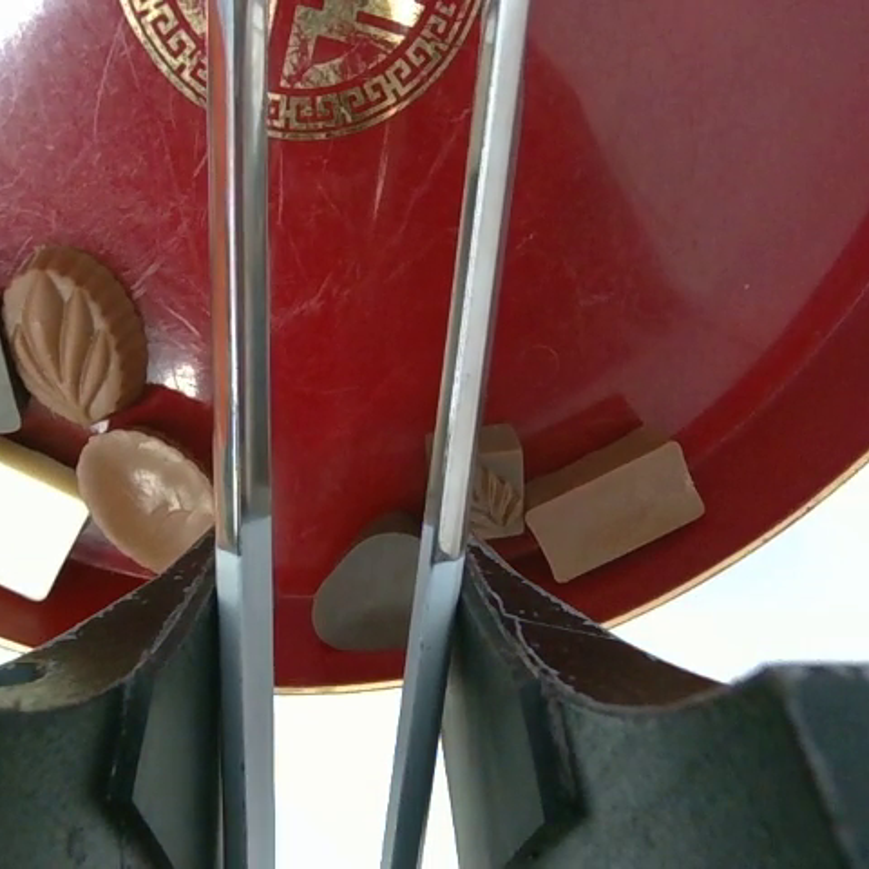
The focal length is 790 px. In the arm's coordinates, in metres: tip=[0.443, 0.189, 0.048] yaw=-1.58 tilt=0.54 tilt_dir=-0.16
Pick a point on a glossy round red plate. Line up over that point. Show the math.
Glossy round red plate: pixel (806, 167)
Going straight down, the gripper lands at: (328, 463)
Error right in the picture ≈ 0.100 m
Error up in the picture ≈ 0.065 m
Picture right, in the arm's axes = (cos(yaw), sin(yaw)) = (cos(-1.58), sin(-1.58)) = (-0.009, -1.000)
Picture up, in the arm's axes = (-sin(yaw), cos(yaw)) = (1.000, -0.009)
Move = error right · picture right + error up · picture up = 0.100 · (-0.009, -1.000) + 0.065 · (1.000, -0.009) = (0.064, -0.101) m
New position = tip + move = (0.443, 0.189) + (0.064, -0.101) = (0.507, 0.088) m
Length of the move = √(0.064² + (-0.101)²) = 0.120 m
Lined up before moving (within 0.02 m)? 0.120 ≥ 0.02, so no
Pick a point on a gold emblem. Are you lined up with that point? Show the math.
Gold emblem: pixel (359, 53)
Going straight down, the gripper lands at: (328, 463)
Error right in the picture ≈ 0.006 m
Error up in the picture ≈ 0.085 m
Picture right, in the arm's axes = (cos(yaw), sin(yaw)) = (cos(-1.58), sin(-1.58)) = (-0.009, -1.000)
Picture up, in the arm's axes = (-sin(yaw), cos(yaw)) = (1.000, -0.009)
Move = error right · picture right + error up · picture up = 0.006 · (-0.009, -1.000) + 0.085 · (1.000, -0.009) = (0.085, -0.007) m
New position = tip + move = (0.443, 0.189) + (0.085, -0.007) = (0.528, 0.182) m
Length of the move = √(0.085² + (-0.007)²) = 0.085 m
Lined up (within 0.02 m)? 0.085 ≥ 0.02, so no
